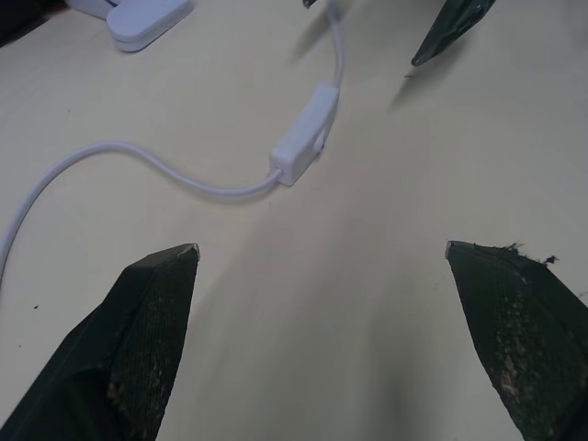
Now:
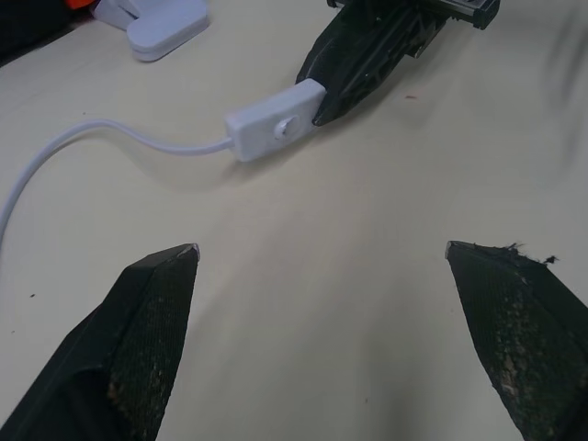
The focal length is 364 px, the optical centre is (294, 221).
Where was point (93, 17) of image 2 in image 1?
[67, 6]
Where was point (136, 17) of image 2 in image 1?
[115, 5]
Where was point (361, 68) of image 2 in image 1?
moved
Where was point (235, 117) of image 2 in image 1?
moved
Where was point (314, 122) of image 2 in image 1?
moved
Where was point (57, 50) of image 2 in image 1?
[32, 44]
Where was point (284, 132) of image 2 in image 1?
moved
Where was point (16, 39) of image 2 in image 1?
out of view
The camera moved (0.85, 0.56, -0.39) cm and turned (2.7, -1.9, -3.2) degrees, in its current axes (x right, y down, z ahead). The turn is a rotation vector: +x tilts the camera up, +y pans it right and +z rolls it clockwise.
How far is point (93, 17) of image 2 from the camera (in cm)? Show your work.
In image 1: (67, 6)
Lens distortion: small
Corrected for the turn = (67, 6) rotated by (-2.7, 1.9, 3.2) degrees = (100, 21)
Disparity in x = 100 - 93 = 7 px, too small to triangulate
Estimated depth ≈ 32.6 cm
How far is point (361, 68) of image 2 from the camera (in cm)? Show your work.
In image 1: it moved, so can't triangulate
Estimated depth ≈ 18.5 cm
